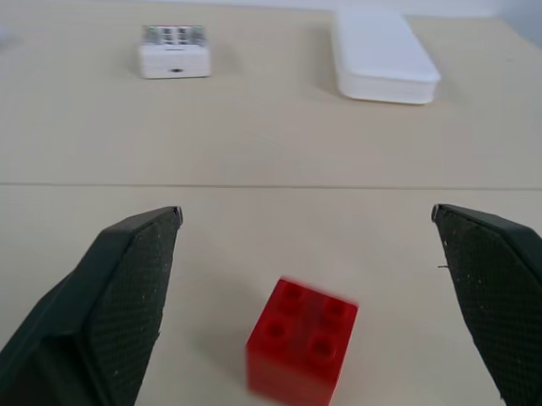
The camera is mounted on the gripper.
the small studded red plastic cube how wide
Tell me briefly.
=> The width of the small studded red plastic cube is 3.3 centimeters.
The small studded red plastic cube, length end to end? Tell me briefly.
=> Taking its longest dimension, the small studded red plastic cube measures about 4.6 centimeters.
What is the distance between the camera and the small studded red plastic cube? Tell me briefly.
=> The small studded red plastic cube has a depth from the camera of 12.4 centimeters.
